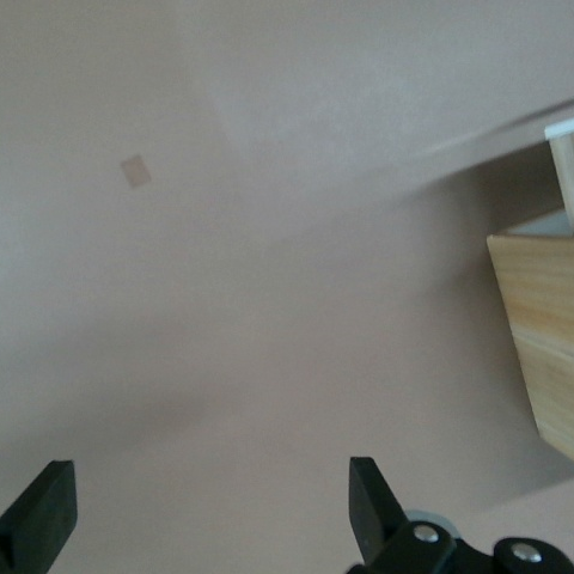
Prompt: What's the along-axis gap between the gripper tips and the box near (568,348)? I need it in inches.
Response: 11 in

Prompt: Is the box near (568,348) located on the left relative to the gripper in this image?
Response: no

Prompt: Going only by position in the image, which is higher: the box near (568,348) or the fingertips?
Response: the box near (568,348)

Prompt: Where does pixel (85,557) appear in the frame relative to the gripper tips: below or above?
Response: below

